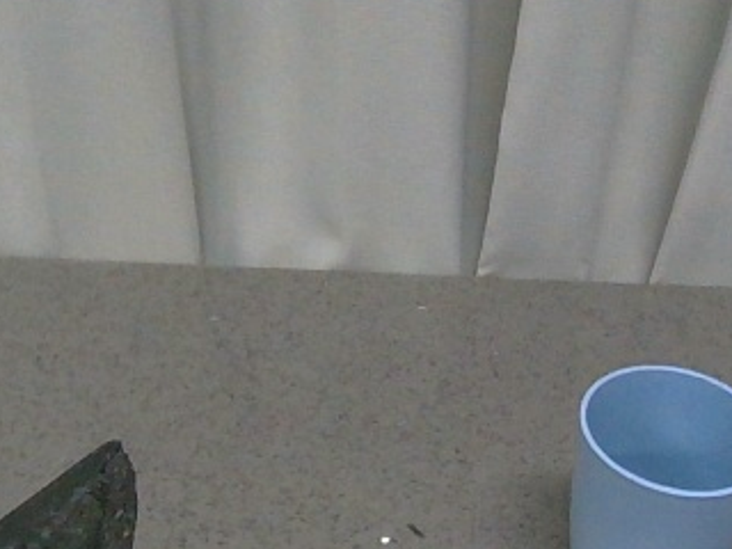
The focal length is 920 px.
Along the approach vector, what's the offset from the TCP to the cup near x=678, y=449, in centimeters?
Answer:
25.2 cm
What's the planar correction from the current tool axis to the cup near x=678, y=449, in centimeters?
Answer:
right by 10.6 cm / down by 19.9 cm
